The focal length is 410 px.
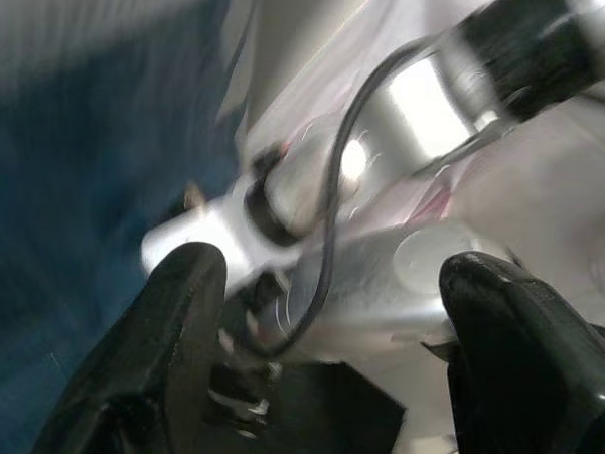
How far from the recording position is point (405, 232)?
1.002ft

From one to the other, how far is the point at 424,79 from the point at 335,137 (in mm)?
49

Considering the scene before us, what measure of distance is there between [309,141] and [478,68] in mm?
88

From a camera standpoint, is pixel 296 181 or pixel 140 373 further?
pixel 296 181

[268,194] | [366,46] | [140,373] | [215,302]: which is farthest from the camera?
[366,46]

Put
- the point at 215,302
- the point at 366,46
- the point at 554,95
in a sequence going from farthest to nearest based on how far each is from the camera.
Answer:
the point at 366,46 → the point at 554,95 → the point at 215,302

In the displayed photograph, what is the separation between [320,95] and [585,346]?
18.43 inches

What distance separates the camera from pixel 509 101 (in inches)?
6.68

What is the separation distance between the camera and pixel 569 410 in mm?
60

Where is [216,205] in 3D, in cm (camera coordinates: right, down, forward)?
(-5.2, -1.3, 25.3)

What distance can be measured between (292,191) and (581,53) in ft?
0.460

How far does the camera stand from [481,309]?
8.3cm

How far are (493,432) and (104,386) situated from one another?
0.227ft

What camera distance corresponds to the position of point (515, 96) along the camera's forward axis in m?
0.168

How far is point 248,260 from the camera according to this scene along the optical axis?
0.245 metres

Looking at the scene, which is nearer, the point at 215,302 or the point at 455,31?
the point at 215,302

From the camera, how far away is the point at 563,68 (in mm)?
159

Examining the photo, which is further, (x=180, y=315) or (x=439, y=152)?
(x=439, y=152)

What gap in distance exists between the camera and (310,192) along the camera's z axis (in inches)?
8.77

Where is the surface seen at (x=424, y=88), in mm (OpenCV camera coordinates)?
(52, -59, 175)

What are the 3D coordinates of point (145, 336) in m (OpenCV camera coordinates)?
(-0.024, 0.017, 0.063)

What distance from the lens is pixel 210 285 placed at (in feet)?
0.281

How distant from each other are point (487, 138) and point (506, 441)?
5.43 inches
